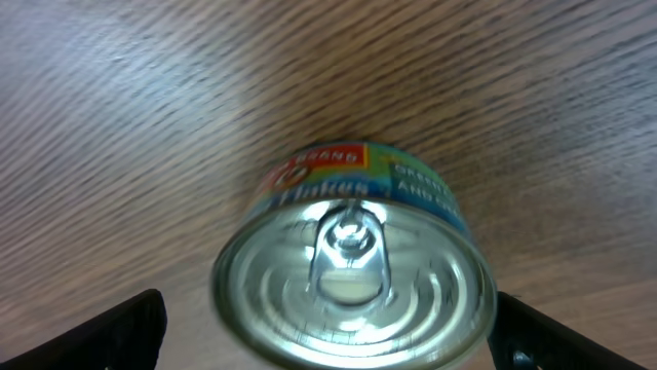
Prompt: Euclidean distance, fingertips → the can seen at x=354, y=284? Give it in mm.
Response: 16mm in a straight line.

